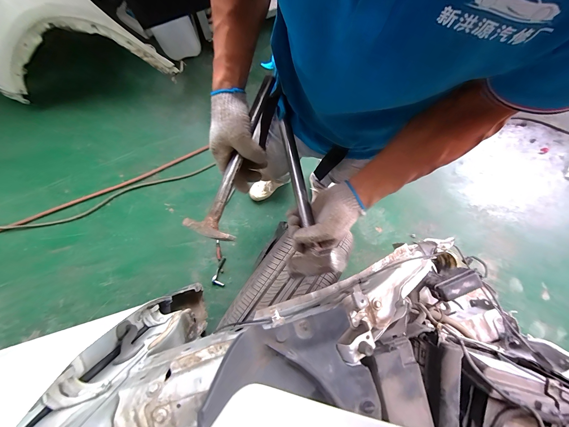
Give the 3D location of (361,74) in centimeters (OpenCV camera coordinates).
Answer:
(8.8, -15.8, 28.0)

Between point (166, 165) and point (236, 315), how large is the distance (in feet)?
3.393

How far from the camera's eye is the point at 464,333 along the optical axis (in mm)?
690

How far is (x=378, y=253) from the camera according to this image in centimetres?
132.3

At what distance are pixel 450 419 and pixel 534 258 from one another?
4.455 ft

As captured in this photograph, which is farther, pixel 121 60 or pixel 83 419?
pixel 121 60

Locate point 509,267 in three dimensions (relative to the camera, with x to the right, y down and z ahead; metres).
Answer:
(1.216, 0.290, 1.330)

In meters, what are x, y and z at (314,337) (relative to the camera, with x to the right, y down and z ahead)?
(0.051, 0.207, 0.410)

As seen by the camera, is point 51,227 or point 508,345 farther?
point 51,227

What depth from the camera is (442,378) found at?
48.3 cm

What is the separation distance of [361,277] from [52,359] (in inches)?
37.53

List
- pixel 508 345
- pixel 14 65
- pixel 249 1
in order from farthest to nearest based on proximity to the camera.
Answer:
pixel 14 65, pixel 508 345, pixel 249 1

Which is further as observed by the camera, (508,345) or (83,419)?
(508,345)

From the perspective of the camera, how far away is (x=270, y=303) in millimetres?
669

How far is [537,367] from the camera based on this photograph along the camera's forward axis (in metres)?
0.602

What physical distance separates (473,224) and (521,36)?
56.16 inches

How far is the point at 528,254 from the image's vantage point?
1.332 metres

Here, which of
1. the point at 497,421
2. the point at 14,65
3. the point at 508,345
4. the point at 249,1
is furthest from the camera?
the point at 14,65

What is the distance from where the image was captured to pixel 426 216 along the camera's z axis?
1.344 m

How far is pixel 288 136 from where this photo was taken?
0.505 meters

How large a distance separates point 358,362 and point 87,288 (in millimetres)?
1427

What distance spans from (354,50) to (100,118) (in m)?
1.608

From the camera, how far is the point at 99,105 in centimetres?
137.4
